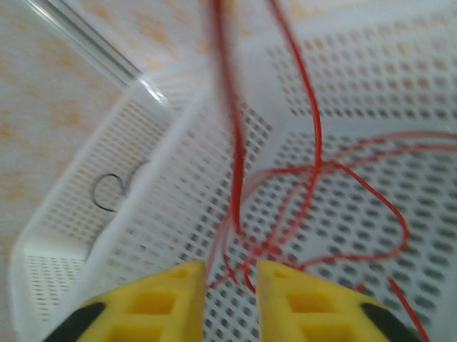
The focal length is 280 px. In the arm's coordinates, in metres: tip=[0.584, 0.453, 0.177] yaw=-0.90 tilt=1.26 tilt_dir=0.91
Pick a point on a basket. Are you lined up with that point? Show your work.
Basket: pixel (381, 60)
Going straight down, the gripper lands at: (362, 341)
Error right in the image: about 0.087 m
Error up in the image: about 0.166 m
Image right, in the arm's axes = (cos(yaw), sin(yaw)) = (cos(-0.90), sin(-0.90)) = (0.622, -0.783)
Image up, in the arm's axes = (-sin(yaw), cos(yaw)) = (0.783, 0.622)
Move = error right * image right + error up * image up = 0.087 * (0.622, -0.783) + 0.166 * (0.783, 0.622) = (0.184, 0.035) m
Target = tip + move = (0.584, 0.453) + (0.184, 0.035) = (0.768, 0.488) m
Length of the move = sqrt(0.184^2 + 0.035^2) = 0.187 m
Lined up (within 0.02 m)? 0.187 >= 0.02, so no
